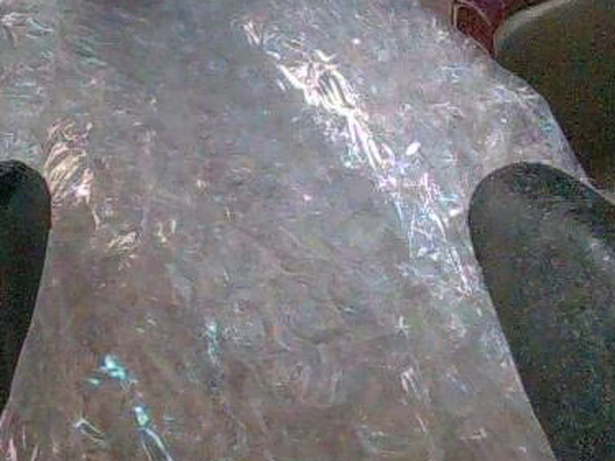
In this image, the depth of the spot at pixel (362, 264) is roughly 11.1 centimeters.
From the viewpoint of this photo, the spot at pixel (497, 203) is 9.5 centimeters away.
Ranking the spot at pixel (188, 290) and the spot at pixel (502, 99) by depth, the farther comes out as the spot at pixel (502, 99).
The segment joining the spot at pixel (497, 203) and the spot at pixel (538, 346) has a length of 2.0 centimeters.
